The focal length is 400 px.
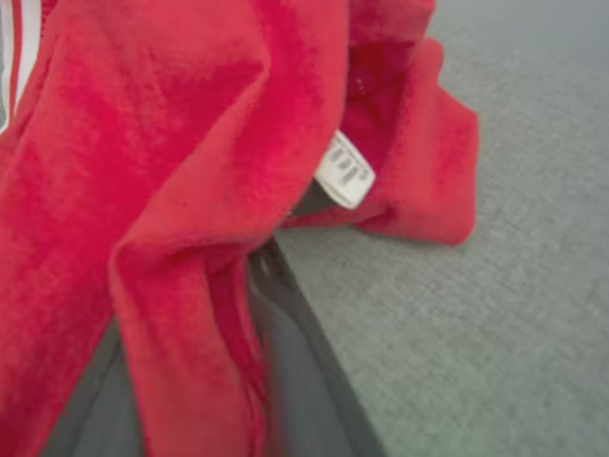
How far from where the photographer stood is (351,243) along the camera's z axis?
0.139 m

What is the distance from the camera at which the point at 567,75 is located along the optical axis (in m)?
0.185

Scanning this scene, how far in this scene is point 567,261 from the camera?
15.1cm

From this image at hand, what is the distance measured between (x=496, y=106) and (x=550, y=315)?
0.103m

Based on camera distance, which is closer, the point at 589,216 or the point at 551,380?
the point at 551,380

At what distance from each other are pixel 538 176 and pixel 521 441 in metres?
0.104

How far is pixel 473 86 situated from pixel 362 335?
0.468 ft

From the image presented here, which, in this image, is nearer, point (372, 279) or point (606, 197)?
point (372, 279)

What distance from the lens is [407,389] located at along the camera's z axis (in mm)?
115

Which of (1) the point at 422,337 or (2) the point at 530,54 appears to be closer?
(1) the point at 422,337

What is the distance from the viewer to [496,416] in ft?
0.379

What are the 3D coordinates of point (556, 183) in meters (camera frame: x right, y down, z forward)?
(0.096, -0.018, 0.175)

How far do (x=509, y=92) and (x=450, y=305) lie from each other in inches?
4.94

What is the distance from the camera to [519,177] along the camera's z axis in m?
0.172

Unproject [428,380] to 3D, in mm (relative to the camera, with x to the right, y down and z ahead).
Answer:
(32, 40, 118)

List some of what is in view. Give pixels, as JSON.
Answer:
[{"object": "garment", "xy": [106, 120]}]

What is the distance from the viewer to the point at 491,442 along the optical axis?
11.1 centimetres

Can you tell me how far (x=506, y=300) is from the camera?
137mm
